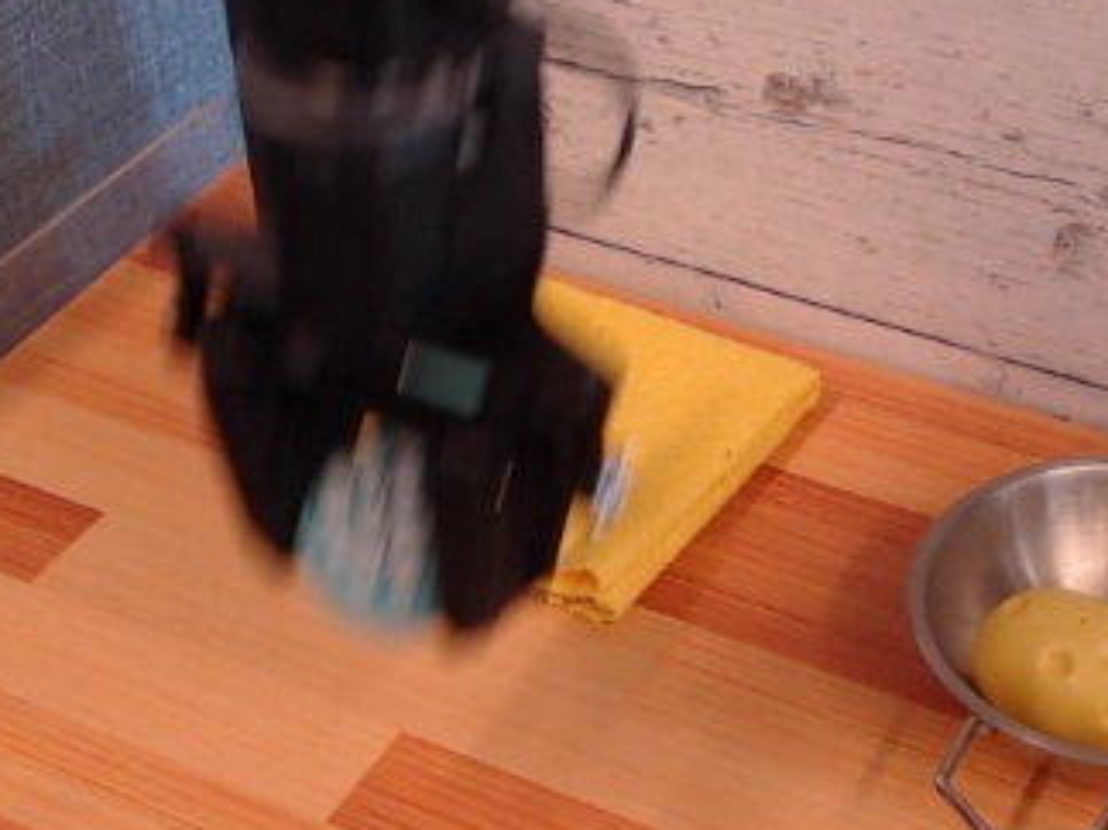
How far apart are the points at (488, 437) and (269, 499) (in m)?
0.06
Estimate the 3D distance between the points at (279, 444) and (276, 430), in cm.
0.3
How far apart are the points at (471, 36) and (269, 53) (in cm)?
3.8
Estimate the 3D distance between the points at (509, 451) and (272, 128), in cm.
6.8
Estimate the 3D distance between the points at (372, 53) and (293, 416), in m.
0.09
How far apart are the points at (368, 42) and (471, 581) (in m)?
0.10
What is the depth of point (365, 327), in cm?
36.9
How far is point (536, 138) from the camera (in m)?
0.38
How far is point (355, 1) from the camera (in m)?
0.33
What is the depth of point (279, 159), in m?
0.36
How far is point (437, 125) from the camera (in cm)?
35.2
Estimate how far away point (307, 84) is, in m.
0.34
